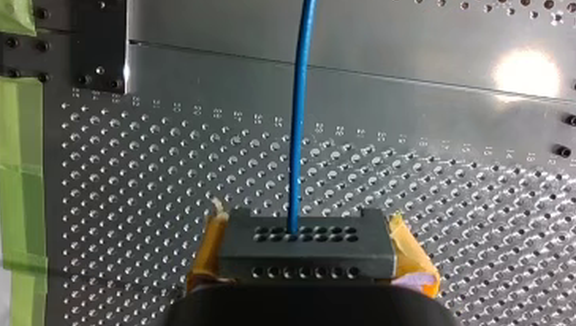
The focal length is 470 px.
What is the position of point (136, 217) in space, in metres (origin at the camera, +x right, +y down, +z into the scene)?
(-0.158, 0.057, 0.501)

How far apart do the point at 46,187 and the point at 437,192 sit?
39.8 centimetres

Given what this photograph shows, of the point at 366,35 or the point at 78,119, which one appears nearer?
the point at 366,35

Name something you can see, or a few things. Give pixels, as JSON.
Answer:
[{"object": "black connector", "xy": [307, 247]}, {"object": "blue cable", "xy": [299, 105]}]

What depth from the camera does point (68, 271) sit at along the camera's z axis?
52.6 centimetres

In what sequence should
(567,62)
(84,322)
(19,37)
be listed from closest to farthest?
(567,62), (19,37), (84,322)

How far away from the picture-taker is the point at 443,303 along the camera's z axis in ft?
1.622

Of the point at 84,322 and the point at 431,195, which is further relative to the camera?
the point at 84,322

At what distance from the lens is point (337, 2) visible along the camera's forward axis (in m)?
0.423

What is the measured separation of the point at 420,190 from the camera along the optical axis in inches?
18.24

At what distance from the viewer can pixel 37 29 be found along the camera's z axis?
1.495 feet

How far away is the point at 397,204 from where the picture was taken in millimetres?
470

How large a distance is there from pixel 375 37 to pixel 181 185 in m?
0.239

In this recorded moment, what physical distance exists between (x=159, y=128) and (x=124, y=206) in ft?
0.308

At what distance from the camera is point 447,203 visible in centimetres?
46.4

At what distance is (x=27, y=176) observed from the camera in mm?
500

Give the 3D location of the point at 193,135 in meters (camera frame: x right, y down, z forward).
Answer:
(-0.093, -0.027, 0.471)

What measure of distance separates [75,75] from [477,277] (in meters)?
0.444
